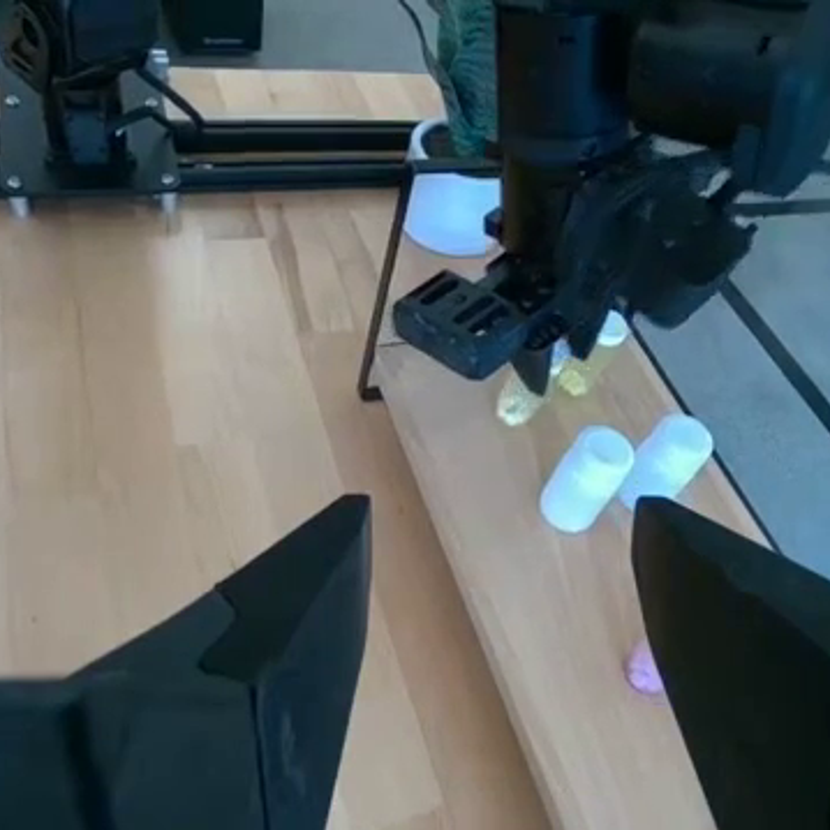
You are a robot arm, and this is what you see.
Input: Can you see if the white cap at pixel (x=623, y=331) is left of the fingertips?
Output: no
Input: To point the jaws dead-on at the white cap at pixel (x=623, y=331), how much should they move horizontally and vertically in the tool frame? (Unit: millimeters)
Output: right by 108 millimeters, then down by 61 millimeters
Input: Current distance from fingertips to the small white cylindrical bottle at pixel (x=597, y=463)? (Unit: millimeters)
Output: 290 millimeters
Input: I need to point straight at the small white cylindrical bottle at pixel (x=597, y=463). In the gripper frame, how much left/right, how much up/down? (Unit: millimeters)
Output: right by 77 millimeters, then down by 108 millimeters
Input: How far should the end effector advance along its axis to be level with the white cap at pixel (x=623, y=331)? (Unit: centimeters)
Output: 34.8 centimeters
